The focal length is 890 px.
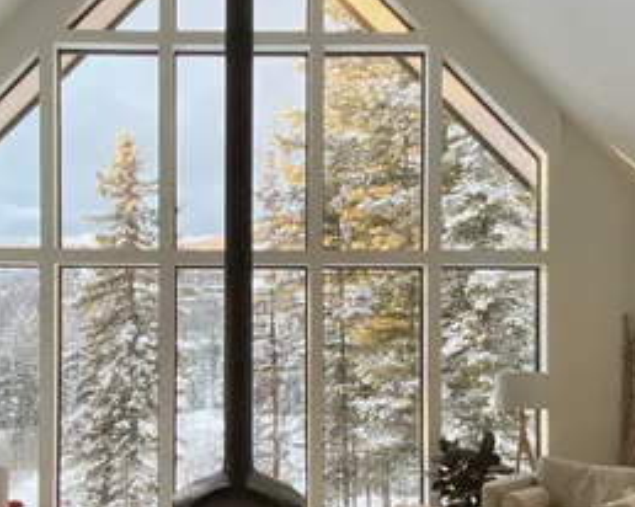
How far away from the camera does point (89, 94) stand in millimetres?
7708

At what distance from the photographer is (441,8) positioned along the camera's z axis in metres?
7.91

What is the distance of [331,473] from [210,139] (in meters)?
3.07

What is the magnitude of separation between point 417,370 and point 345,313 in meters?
0.79

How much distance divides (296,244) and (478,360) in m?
1.87

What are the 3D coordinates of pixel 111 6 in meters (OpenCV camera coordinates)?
(-1.76, -2.07, 7.78)

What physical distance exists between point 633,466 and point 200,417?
364cm

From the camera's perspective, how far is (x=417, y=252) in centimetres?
773

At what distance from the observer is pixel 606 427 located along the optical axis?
767cm

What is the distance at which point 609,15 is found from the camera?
6025 mm

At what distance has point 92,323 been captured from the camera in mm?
7477

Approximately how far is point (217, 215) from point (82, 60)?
1752 mm

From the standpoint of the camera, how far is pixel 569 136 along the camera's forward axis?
312 inches

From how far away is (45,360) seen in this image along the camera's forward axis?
729 cm

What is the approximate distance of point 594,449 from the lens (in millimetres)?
7635

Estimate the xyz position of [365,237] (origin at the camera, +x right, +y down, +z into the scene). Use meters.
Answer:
(0.40, -0.12, 7.76)

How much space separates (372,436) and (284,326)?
1.23 metres

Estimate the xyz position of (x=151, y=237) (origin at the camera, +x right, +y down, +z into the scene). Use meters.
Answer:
(-1.43, -0.13, 7.58)
